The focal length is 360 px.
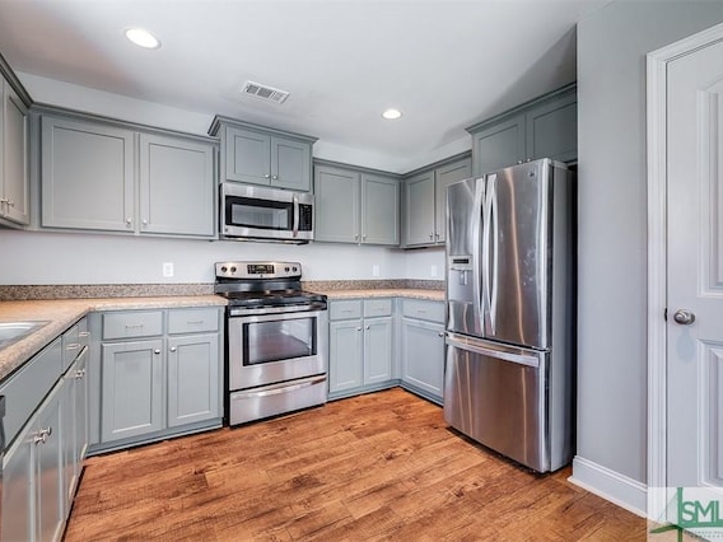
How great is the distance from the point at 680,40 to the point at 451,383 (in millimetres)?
2214

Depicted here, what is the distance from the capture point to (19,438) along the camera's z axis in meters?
1.04

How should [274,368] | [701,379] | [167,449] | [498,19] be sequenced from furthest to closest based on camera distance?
[274,368] > [167,449] > [498,19] > [701,379]

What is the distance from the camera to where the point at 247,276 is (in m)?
3.21

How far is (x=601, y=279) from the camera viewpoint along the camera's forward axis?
6.05ft

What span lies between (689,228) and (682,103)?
0.55 m

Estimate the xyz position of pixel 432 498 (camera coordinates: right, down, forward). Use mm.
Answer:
(367, 1174, 1853)

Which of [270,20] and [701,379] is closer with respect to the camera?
[701,379]

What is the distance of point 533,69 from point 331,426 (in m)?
2.82

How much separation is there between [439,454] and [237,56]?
9.14 ft

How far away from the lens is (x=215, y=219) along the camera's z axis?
290 cm

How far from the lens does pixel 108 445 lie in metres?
2.31

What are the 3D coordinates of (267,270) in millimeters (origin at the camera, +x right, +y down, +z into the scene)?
(-846, -4, 3296)

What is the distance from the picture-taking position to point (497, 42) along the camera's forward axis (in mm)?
2057

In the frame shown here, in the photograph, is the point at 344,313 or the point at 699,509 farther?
the point at 344,313

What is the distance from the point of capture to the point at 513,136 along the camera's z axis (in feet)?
8.70

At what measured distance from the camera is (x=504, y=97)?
8.78ft

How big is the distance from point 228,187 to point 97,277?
117 cm

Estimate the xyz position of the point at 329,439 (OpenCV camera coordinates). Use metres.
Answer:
(-0.22, 1.16, 2.49)

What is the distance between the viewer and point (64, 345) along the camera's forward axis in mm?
1571

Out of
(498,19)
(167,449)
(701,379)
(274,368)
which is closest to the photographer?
(701,379)

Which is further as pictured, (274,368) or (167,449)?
(274,368)

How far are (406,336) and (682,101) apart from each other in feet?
8.17
